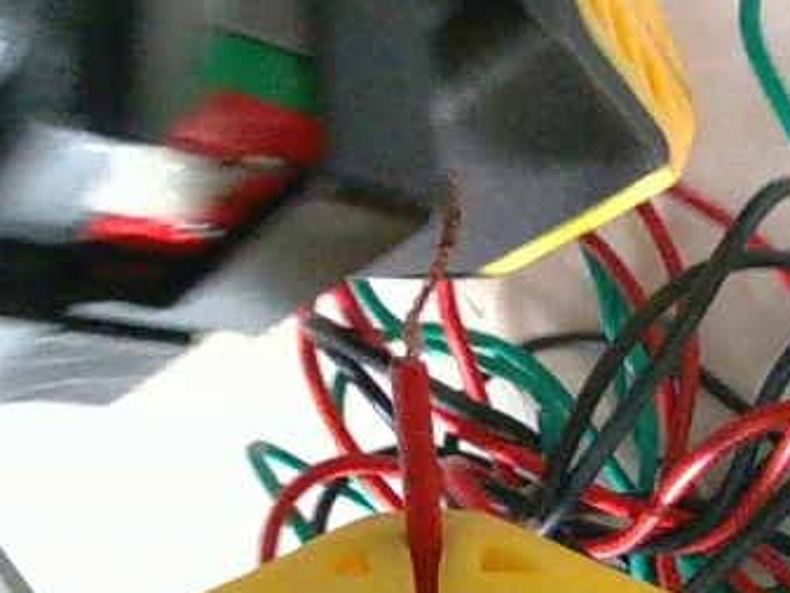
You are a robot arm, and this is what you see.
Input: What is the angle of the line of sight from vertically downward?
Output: 18 deg
